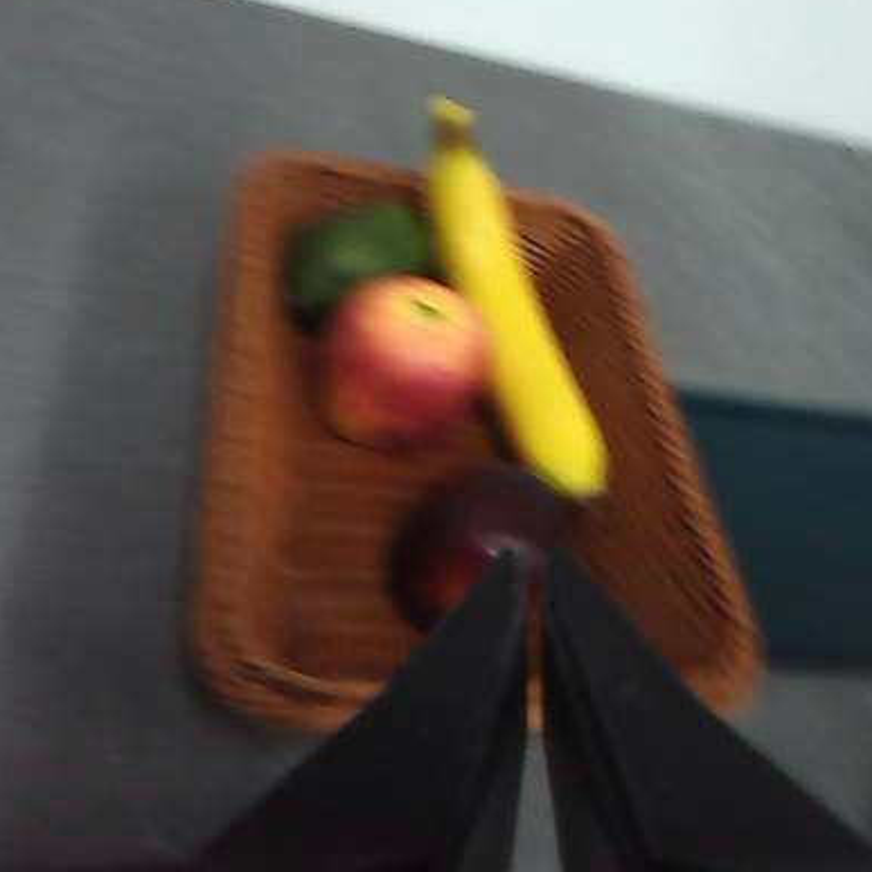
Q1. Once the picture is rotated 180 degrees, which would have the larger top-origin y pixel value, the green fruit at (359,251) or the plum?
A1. The green fruit.

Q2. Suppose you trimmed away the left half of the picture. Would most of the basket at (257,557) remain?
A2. No.

